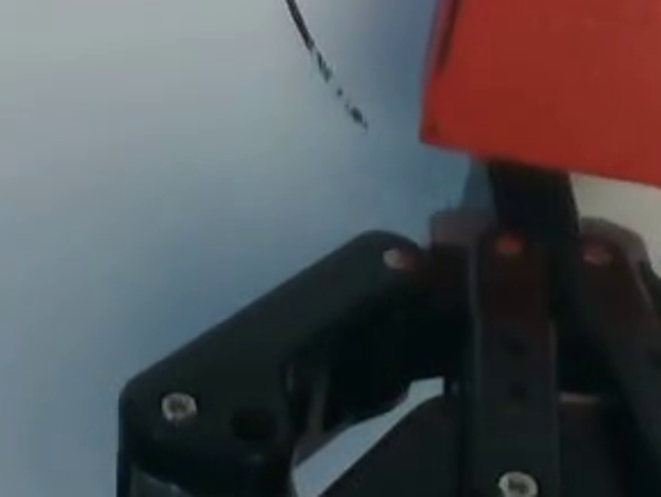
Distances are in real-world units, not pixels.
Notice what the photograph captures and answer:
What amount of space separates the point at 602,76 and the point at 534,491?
0.09 m

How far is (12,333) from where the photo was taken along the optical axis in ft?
1.03

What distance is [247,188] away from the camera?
0.29 meters

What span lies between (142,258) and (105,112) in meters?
0.03

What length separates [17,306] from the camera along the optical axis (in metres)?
0.31

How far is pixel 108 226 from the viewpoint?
0.986ft

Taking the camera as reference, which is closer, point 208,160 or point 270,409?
point 270,409

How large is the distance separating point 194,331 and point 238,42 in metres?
0.07

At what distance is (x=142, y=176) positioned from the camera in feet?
0.97

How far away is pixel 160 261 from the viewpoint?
0.992 feet

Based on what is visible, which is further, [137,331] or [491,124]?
[137,331]

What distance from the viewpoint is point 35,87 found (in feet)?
0.95

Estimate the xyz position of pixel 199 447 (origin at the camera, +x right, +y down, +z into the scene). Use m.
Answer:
(-0.015, 0.022, 0.155)

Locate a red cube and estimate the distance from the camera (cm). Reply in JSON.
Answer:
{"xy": [611, 1], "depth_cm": 20.8}

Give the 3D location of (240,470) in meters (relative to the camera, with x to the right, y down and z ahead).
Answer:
(-0.010, 0.025, 0.155)

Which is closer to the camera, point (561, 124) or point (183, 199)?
point (561, 124)

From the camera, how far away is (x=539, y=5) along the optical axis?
209 mm

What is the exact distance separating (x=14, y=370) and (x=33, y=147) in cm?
5.4
